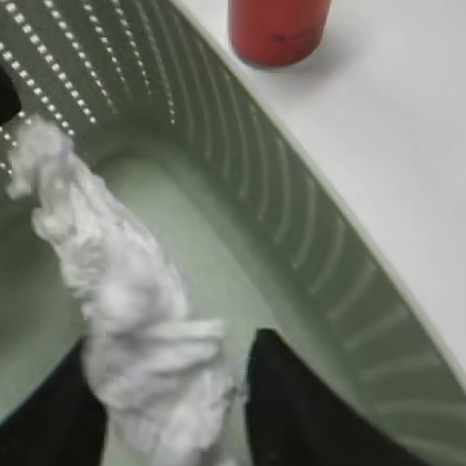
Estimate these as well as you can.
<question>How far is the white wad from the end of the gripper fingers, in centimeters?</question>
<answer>1.4 cm</answer>
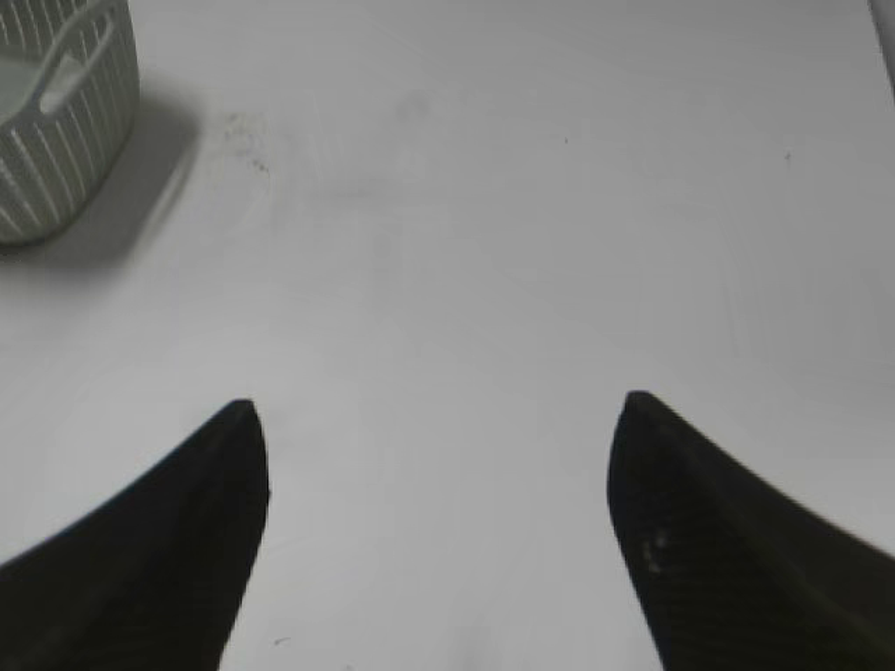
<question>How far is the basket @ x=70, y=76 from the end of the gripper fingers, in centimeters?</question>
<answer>32.2 cm</answer>
